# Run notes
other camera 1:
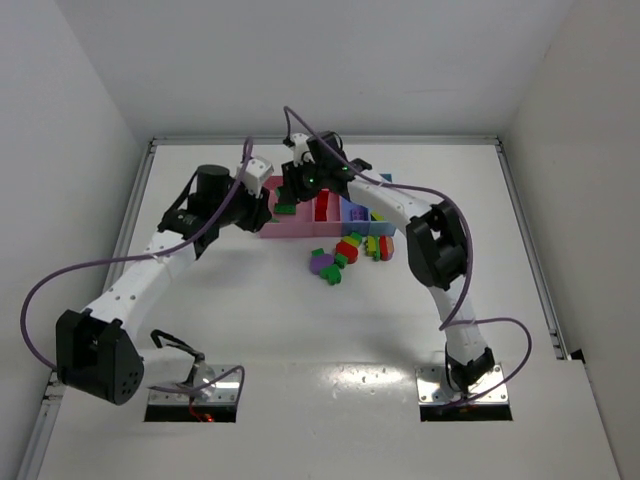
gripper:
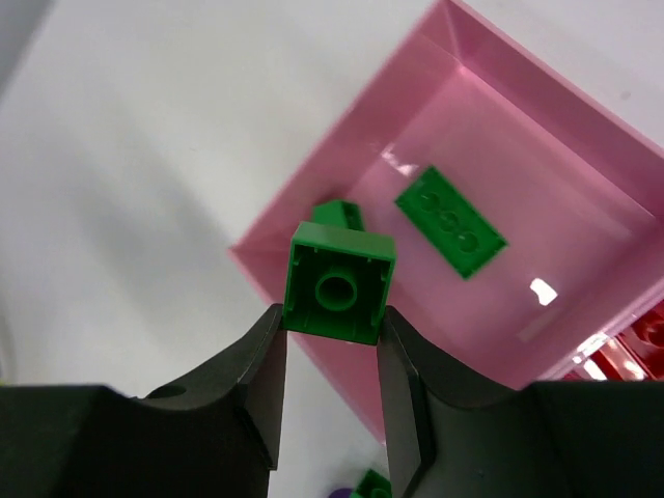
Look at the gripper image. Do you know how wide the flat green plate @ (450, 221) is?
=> about 3.1 cm
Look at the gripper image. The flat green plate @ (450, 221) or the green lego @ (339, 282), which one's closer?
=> the green lego
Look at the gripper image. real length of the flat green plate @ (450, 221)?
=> about 6.3 cm
